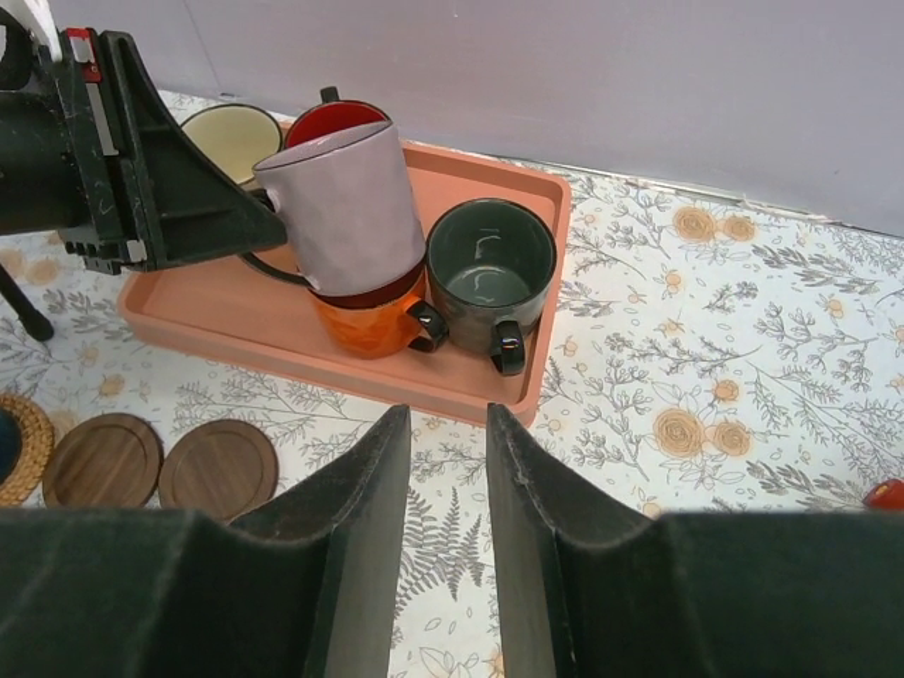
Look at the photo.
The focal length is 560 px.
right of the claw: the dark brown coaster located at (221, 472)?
No.
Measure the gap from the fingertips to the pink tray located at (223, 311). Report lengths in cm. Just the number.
37.2
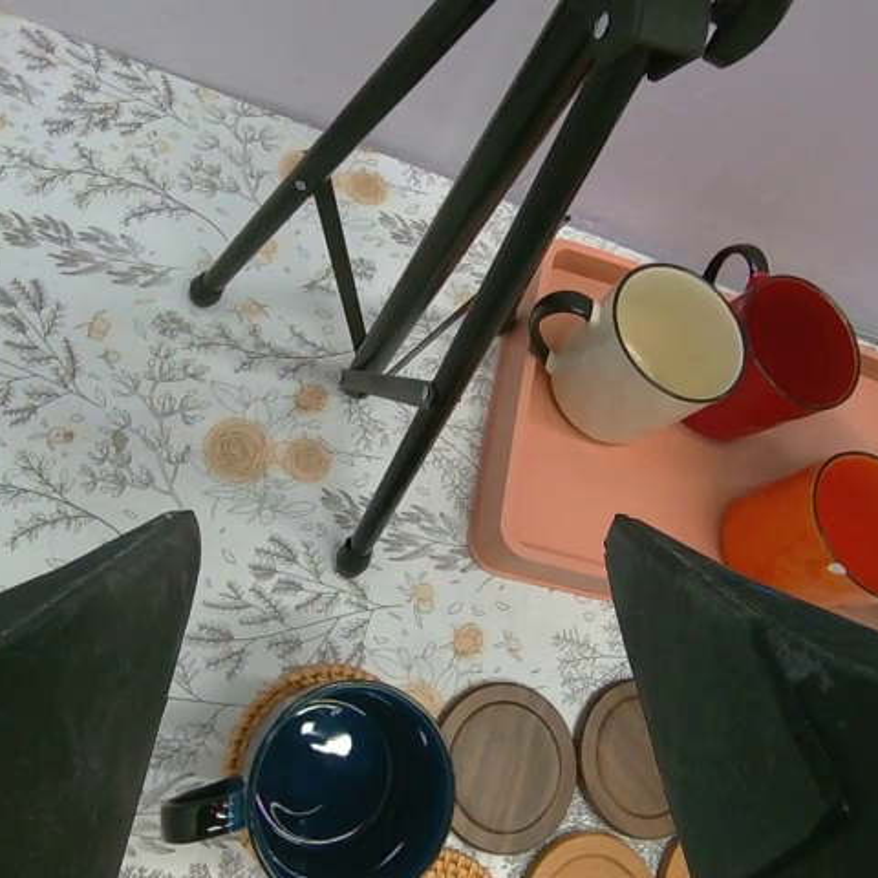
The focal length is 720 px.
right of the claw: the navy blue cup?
No.
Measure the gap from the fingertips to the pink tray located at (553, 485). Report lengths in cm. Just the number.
31.8
